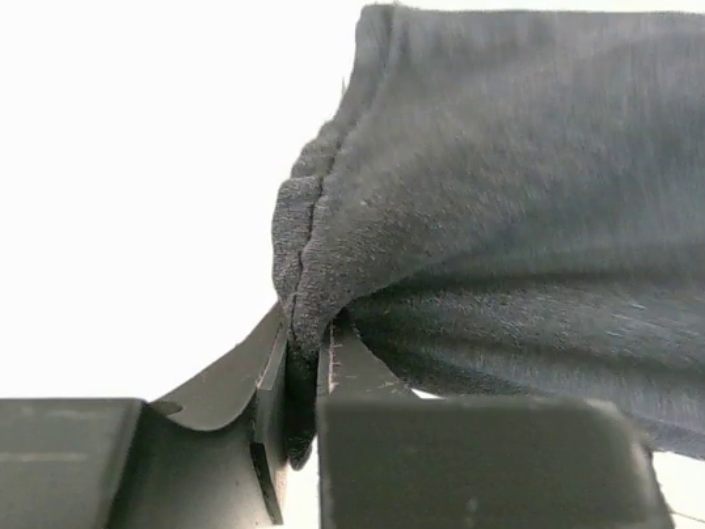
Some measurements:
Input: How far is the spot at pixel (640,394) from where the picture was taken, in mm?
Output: 148 mm
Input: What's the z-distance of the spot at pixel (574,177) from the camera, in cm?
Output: 14.3 cm
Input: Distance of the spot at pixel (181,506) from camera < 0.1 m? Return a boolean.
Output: True
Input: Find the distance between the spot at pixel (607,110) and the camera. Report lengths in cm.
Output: 14.4 cm
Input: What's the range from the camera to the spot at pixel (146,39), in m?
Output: 0.292 m
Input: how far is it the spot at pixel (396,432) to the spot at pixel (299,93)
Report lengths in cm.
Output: 26.8 cm
